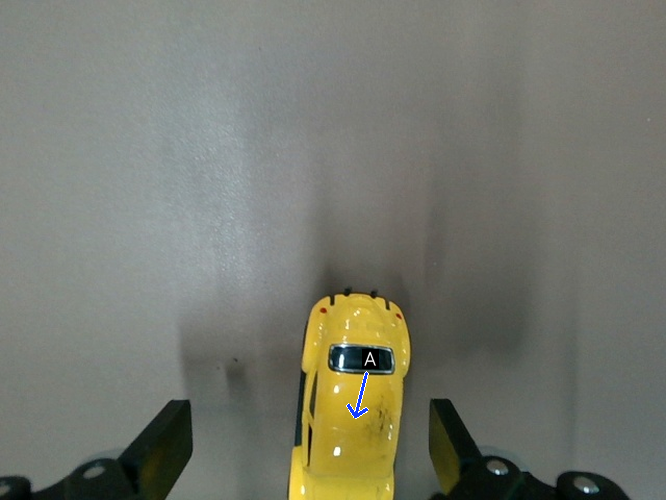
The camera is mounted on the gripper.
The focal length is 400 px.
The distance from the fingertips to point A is one inch.
